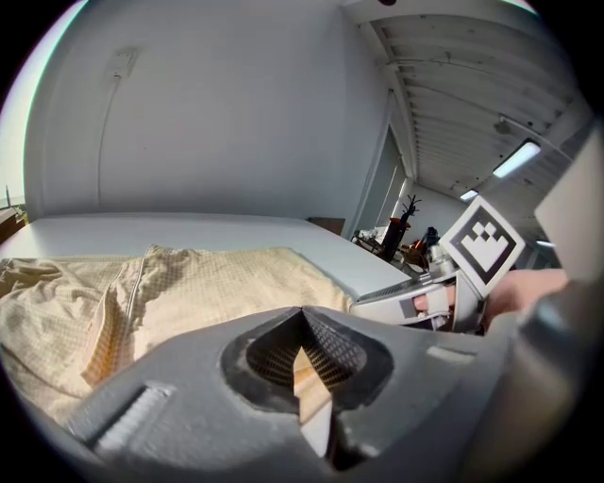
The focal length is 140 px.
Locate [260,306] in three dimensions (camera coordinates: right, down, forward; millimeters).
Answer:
(-52, 87, 169)

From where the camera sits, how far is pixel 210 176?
0.474 meters

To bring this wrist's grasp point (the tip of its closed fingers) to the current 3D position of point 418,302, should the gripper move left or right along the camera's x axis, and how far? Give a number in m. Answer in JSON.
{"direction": "right", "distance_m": 0.099}

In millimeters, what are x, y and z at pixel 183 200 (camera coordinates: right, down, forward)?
(-440, -143, 434)

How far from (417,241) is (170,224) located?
582.8 cm

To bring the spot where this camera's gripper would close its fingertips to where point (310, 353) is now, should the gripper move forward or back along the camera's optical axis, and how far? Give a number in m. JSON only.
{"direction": "back", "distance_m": 0.025}

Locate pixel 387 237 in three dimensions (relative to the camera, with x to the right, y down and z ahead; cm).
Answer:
(207.6, -3.1, 314.0)

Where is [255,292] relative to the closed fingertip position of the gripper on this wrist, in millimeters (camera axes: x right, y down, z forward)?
(-72, 22, 76)

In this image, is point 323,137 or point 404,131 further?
point 404,131

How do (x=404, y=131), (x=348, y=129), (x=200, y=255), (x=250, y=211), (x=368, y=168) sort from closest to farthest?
(x=200, y=255)
(x=250, y=211)
(x=348, y=129)
(x=368, y=168)
(x=404, y=131)

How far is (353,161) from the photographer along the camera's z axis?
1.113m

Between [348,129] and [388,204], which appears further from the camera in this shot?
[388,204]

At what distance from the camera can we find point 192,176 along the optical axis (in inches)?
16.76

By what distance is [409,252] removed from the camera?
4.032 meters

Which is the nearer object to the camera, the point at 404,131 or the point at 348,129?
the point at 348,129

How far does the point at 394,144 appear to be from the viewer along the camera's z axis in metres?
2.174

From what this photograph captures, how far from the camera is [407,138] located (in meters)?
1.985

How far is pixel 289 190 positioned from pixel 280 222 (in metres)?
0.285

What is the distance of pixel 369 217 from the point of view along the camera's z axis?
259.4cm

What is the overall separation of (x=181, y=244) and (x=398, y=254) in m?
5.279

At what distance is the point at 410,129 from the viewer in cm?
169.8

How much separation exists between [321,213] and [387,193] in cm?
271.3

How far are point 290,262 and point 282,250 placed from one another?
1.92 inches

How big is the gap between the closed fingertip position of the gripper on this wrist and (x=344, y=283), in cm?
19.3

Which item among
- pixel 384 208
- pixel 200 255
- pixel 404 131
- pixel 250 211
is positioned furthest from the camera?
pixel 384 208

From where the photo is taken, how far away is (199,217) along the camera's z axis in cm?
40.0

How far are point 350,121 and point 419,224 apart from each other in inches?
194.04
